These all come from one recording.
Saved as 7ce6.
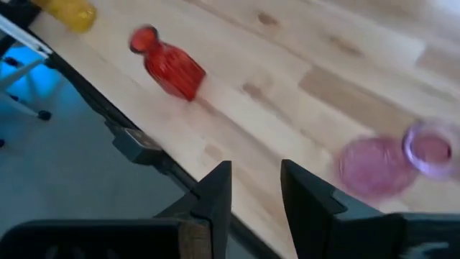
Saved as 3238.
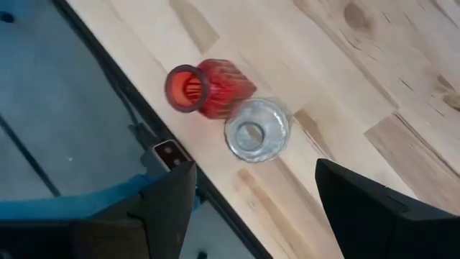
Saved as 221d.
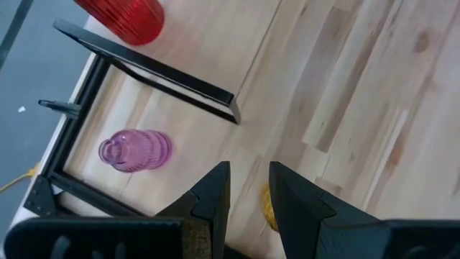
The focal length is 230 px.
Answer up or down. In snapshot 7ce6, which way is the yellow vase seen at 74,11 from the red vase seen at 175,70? up
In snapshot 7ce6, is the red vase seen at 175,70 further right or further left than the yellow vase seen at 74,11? right
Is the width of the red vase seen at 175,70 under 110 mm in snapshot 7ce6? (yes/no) yes
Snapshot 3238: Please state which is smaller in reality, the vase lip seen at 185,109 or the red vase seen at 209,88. the vase lip
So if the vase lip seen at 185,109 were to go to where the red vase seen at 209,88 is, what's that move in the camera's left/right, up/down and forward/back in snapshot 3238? right 18 mm, up 16 mm, forward 1 mm
